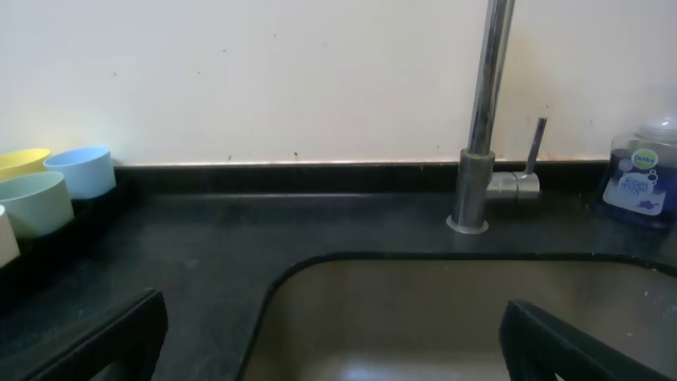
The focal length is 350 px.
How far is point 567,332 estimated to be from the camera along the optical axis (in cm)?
7.4

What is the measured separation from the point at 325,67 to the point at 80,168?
0.33 meters

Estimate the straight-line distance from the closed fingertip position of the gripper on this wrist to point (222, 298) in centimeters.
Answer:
25.7

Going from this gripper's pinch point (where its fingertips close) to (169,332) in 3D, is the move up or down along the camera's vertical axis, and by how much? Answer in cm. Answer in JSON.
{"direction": "down", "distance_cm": 8.8}

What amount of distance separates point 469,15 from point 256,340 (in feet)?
1.35

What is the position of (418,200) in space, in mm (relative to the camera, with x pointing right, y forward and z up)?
(105, 458, -8)

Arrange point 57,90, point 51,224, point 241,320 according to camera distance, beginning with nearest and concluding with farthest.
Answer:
point 241,320, point 51,224, point 57,90

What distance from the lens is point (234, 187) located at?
49.4cm

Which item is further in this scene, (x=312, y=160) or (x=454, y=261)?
(x=312, y=160)

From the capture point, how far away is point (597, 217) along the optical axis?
0.41m

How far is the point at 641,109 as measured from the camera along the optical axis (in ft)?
1.42

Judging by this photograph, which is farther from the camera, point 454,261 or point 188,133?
point 188,133

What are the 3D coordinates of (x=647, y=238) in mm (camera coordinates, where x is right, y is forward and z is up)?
(334, 370, -48)

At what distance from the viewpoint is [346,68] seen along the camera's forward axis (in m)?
0.44

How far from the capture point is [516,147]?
464 millimetres

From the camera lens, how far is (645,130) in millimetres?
371

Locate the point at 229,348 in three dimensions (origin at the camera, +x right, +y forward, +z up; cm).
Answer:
(-8.7, 27.3, -12.2)

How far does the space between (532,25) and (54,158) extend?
2.027 feet

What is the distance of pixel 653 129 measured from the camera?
36.6 centimetres

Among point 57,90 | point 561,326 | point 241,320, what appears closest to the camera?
point 561,326

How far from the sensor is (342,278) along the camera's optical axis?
361 millimetres

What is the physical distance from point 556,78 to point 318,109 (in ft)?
0.99

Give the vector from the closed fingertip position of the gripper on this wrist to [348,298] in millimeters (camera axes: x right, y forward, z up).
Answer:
(10, 260, -79)

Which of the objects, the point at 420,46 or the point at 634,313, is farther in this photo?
the point at 420,46

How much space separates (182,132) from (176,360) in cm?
32.1

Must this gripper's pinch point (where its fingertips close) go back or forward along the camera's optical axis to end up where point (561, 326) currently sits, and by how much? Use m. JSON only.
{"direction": "back", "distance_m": 0.021}

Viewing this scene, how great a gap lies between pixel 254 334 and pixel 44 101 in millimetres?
464
